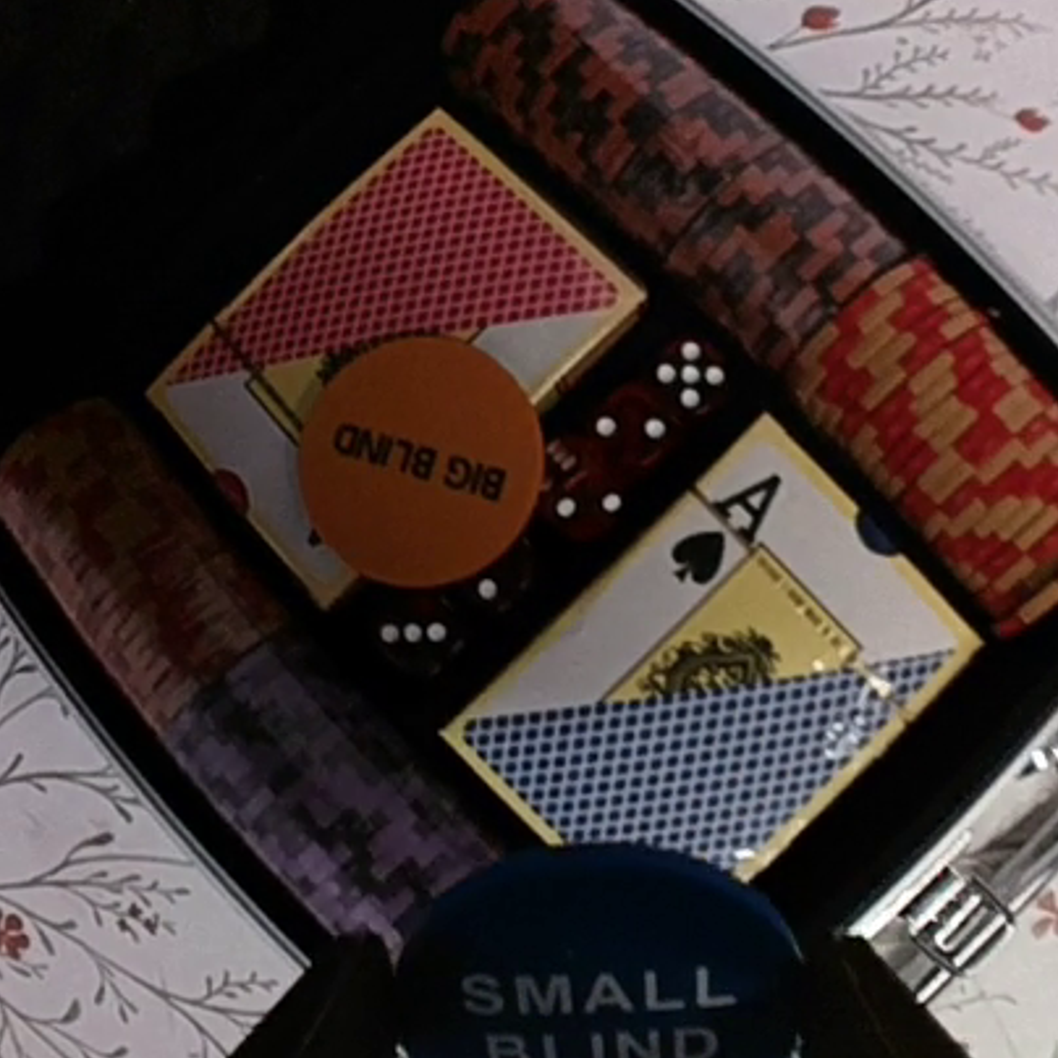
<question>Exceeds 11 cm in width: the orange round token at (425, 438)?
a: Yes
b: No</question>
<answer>b</answer>
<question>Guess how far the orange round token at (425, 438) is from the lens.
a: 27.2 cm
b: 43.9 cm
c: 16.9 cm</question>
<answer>c</answer>
